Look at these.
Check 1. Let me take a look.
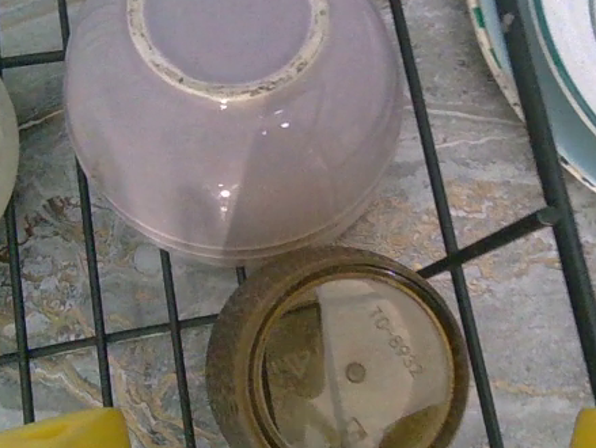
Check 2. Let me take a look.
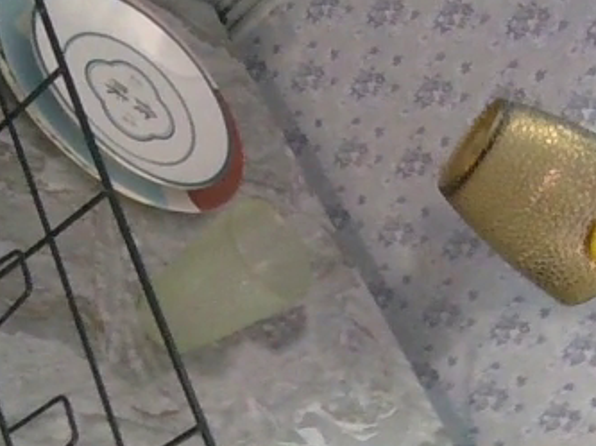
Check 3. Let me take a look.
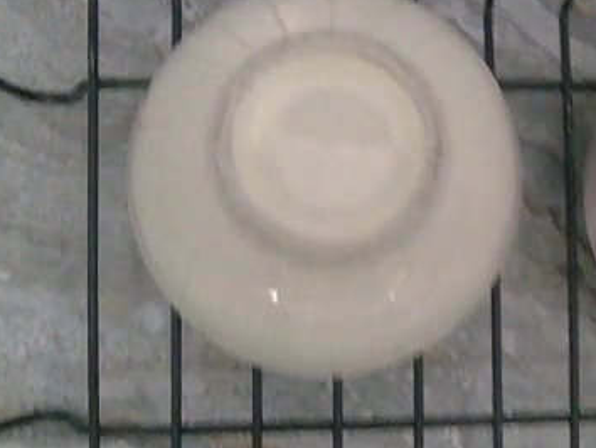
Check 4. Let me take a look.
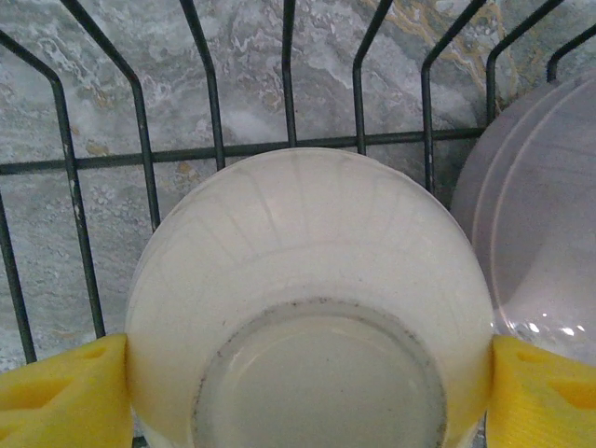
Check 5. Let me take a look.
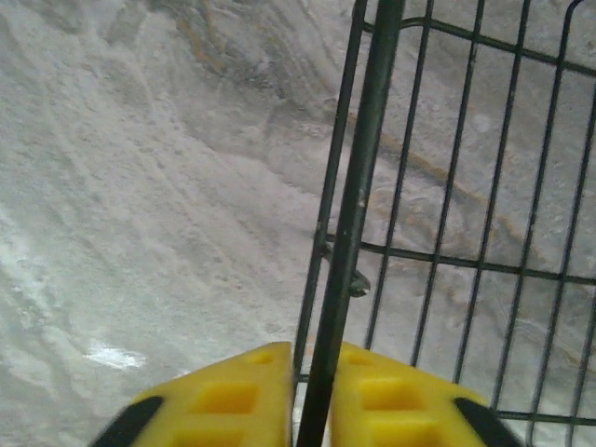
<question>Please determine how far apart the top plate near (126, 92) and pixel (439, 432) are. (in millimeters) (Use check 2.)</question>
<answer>478</answer>
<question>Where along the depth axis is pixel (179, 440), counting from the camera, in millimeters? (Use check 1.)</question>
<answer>203</answer>
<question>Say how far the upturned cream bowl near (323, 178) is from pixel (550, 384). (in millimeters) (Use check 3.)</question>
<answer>134</answer>
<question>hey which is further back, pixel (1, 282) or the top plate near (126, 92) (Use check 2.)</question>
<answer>top plate near (126, 92)</answer>
